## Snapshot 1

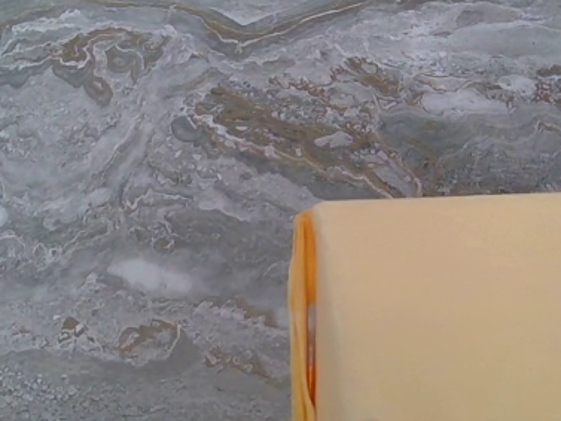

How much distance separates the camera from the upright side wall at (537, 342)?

The depth is 6.9 centimeters.

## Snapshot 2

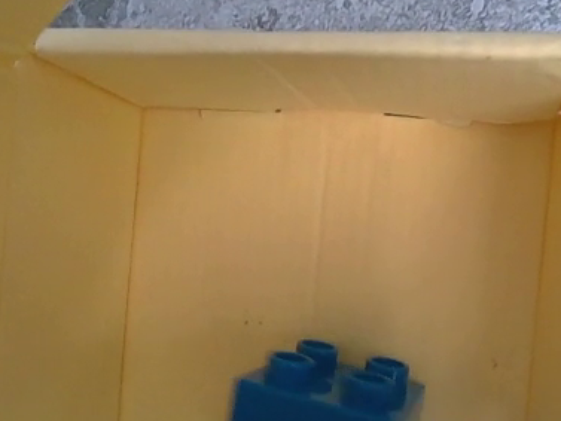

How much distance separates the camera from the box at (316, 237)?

It's roughly 14.0 centimeters from the lens.

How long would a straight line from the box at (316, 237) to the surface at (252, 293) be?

2.1 centimeters or so.

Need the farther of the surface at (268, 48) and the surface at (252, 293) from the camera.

My answer is the surface at (252, 293).

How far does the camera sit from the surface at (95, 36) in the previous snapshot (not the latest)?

Looks like 29.4 centimeters.

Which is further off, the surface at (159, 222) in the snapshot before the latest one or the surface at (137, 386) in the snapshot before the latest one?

It's the surface at (159, 222) in the snapshot before the latest one.

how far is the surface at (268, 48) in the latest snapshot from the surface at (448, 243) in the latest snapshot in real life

Around 6.1 centimeters.

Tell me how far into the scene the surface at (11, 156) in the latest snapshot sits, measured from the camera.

It's 11.2 centimeters away.

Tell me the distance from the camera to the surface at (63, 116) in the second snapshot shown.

Estimated at 12.5 centimeters.

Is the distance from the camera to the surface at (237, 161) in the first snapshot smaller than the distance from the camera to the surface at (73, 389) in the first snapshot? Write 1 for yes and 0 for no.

0

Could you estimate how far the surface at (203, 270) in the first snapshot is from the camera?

The camera is 22.7 centimeters from the surface at (203, 270) in the first snapshot.

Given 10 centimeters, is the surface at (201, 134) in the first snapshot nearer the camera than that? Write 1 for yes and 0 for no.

0

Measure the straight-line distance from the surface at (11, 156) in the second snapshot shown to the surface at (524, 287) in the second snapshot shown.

That's roughly 10.8 centimeters.

